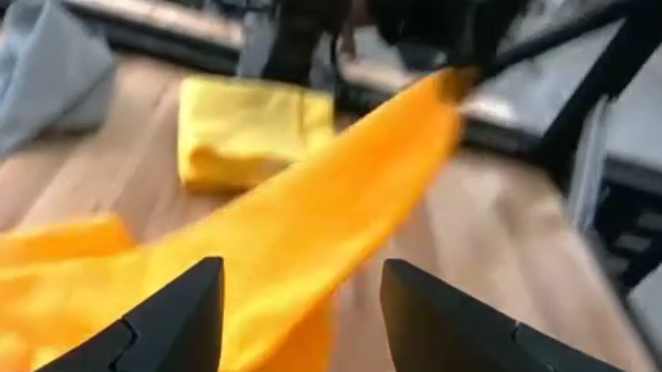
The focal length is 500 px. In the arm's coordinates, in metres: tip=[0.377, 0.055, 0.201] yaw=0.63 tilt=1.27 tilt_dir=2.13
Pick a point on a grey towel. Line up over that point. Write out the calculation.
Grey towel: at (36, 63)
Going straight down, the gripper lands: below the image
Gap right in the image ~ -0.193 m
Gap up in the image ~ 0.347 m
Image right, in the arm's axes = (cos(yaw), sin(yaw)) = (cos(0.63), sin(0.63)) = (0.808, 0.589)
Image up, in the arm's axes = (-sin(yaw), cos(yaw)) = (-0.589, 0.808)
Move = gap right * image right + gap up * image up = -0.193 * (0.808, 0.589) + 0.347 * (-0.589, 0.808) = (-0.360, 0.167) m
Target = tip + move = (0.377, 0.055) + (-0.360, 0.167) = (0.017, 0.222) m
Distance to move = sqrt((-0.360)**2 + 0.167**2) = 0.397 m
Already lined up (within 0.02 m)? 0.397 >= 0.02, so no
